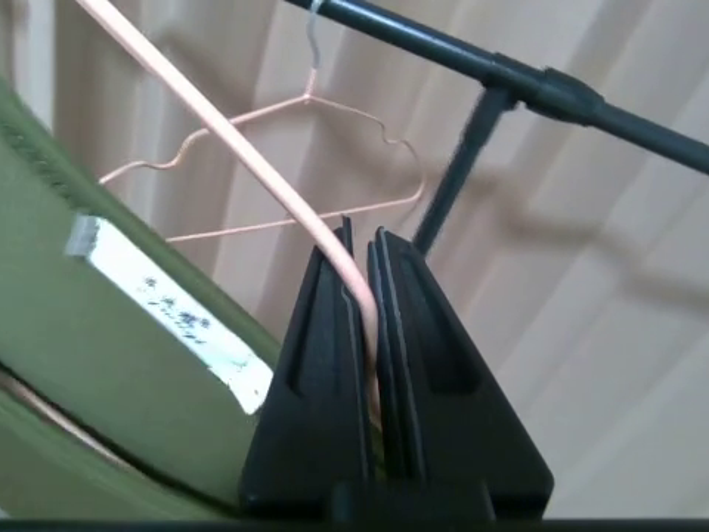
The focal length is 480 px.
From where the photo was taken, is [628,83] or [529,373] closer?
[628,83]

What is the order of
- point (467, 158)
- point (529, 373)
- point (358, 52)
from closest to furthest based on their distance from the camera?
1. point (467, 158)
2. point (358, 52)
3. point (529, 373)

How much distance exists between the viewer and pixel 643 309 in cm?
66.9

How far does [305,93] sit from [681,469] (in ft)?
2.397

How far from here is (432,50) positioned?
1.133 ft

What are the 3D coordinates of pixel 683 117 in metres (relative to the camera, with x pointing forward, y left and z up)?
(0.525, -0.352, 0.159)

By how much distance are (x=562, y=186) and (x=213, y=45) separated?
45.3 centimetres

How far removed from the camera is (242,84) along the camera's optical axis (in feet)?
1.898

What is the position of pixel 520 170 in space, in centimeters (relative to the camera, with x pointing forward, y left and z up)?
(58.6, -20.0, 11.5)

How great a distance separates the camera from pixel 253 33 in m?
0.537

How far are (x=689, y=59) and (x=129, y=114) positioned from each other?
661mm

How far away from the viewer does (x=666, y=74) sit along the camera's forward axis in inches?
19.66

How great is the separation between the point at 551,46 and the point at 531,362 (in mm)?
458

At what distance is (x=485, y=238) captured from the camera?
0.641m

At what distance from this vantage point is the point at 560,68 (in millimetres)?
517

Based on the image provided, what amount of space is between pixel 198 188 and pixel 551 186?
48.0 cm

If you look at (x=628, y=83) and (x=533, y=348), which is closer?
(x=628, y=83)

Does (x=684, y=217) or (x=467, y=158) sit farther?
(x=684, y=217)

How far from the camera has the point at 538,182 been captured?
0.591 m

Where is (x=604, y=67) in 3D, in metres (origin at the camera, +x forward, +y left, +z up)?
(0.506, -0.260, 0.207)

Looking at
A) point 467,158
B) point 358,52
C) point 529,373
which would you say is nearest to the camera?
point 467,158

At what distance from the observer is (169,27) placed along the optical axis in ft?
1.833

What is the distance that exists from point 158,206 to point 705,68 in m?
0.703
